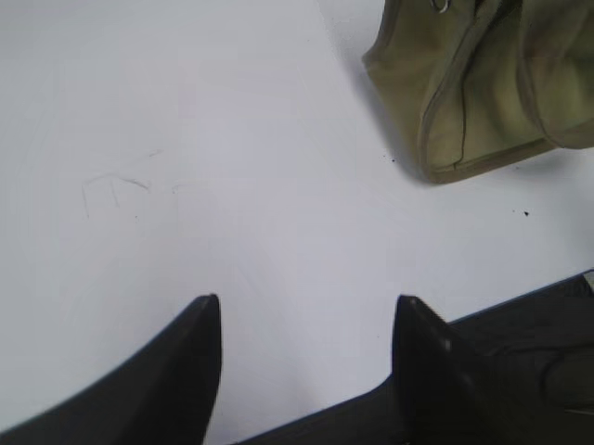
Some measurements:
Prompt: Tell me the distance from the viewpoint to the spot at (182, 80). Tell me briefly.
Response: Around 13.4 in.

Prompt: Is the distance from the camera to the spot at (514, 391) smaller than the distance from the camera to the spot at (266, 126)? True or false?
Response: True

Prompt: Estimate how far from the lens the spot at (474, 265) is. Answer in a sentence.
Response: It's roughly 10.1 in from the lens.

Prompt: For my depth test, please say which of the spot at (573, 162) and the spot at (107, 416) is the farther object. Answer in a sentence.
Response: My answer is the spot at (573, 162).

